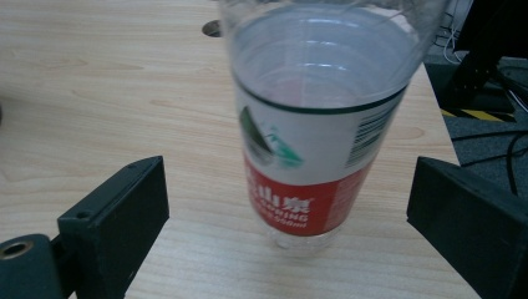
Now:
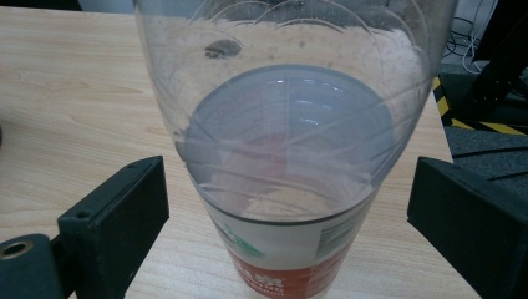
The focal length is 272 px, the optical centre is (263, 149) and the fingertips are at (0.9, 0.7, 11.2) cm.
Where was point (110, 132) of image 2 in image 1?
[114, 105]
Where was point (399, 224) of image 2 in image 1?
[399, 179]
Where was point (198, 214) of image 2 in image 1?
[210, 176]
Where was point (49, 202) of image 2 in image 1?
[58, 170]
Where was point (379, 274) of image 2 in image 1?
[382, 221]
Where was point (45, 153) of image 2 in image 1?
[48, 126]
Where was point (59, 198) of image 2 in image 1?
[68, 166]
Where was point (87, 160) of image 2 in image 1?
[93, 131]
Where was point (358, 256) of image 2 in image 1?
[363, 206]
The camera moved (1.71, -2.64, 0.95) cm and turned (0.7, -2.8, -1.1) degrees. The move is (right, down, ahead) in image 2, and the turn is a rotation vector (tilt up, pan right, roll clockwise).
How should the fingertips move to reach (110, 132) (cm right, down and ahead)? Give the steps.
Match in image 1: (114, 105)
Lens distortion: small
Without the rotation = (114, 105) rotated by (-0.7, 2.8, 1.1) degrees = (132, 107)
Shift in y = 107 - 132 = -25 px
Pixels from centre = 107 - 149 = -42 px
Depth = (focal length × move down - pixels from centre × move ahead) / shift = (272 × (-2.64) - (-42) × 0.95) / (-25) = (-718.08 - (-39.9)) / (-25) = -678.18 / (-25) = 27.1 cm
Right of the camera ≈ -15.4 cm
Down from the camera ≈ -1.7 cm
From the fingertips = (right, down, depth) - fingertips = (-15.4, -1.7, 27.1) - (0.9, 0.7, 11.2) = (-16.3, -2.4, 15.9) cm
Between the fingers? no
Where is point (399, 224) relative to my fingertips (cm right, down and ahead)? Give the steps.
Match in image 1: (399, 179)
Lens distortion: small
Without the rotation = (399, 179) rotated by (-0.7, 2.8, 1.1) degrees = (416, 186)
Shift in y = 186 - 224 = -38 px
Pixels from centre = 186 - 149 = 37 px
Depth = (focal length × move down - pixels from centre × move ahead) / shift = (272 × (-2.64) - 37 × 0.95) / (-38) = (-718.08 - 35.15) / (-38) = -753.23 / (-38) = 19.8 cm
Right of the camera ≈ 10.0 cm
Down from the camera ≈ 5.6 cm
From the fingertips = (right, down, depth) - fingertips = (10.0, 5.6, 19.8) - (0.9, 0.7, 11.2) = (9.1, 4.9, 8.6) cm
Between the fingers? no
